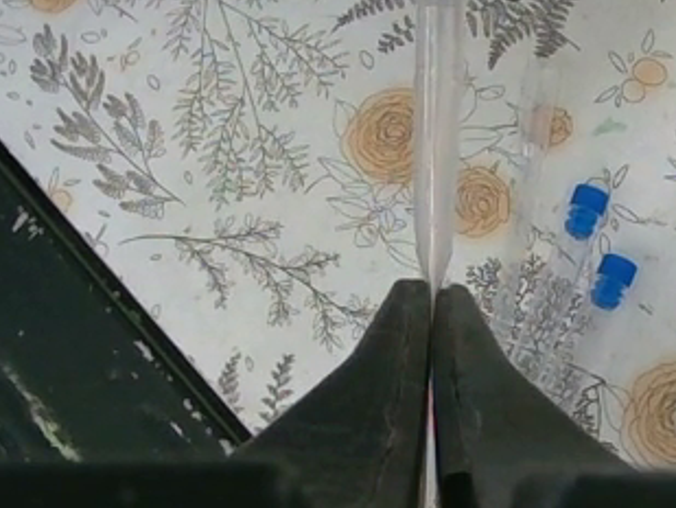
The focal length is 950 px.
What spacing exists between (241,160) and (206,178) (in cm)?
1.5

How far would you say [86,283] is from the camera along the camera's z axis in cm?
37.8

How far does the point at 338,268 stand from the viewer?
0.354 metres

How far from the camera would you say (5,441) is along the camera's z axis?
36.5cm

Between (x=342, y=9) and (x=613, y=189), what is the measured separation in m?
0.135

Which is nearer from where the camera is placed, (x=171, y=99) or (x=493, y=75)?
(x=493, y=75)

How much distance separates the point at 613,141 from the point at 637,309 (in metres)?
0.064

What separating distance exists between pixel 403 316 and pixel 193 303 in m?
0.249

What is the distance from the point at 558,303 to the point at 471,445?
0.255 meters

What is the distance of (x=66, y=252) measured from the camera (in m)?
0.385

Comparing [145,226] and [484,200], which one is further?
[145,226]

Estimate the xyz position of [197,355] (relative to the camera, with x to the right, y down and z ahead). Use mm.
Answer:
(-50, 37, 358)

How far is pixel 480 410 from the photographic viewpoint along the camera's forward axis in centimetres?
9.1

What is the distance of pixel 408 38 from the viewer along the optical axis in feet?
1.226

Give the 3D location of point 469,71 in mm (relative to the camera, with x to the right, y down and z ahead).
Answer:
(52, -72, 363)

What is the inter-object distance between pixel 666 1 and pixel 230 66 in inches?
6.95

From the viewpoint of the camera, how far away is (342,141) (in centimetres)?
36.9

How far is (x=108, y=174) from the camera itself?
0.390m

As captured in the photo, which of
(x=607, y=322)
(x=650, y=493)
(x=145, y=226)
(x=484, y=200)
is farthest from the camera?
(x=145, y=226)

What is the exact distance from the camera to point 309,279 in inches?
13.99

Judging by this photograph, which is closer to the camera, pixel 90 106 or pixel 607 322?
pixel 607 322

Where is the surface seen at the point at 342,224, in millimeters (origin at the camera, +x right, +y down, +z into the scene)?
(3, -12, 358)

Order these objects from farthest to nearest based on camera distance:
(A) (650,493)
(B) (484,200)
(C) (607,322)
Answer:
(B) (484,200) > (C) (607,322) > (A) (650,493)
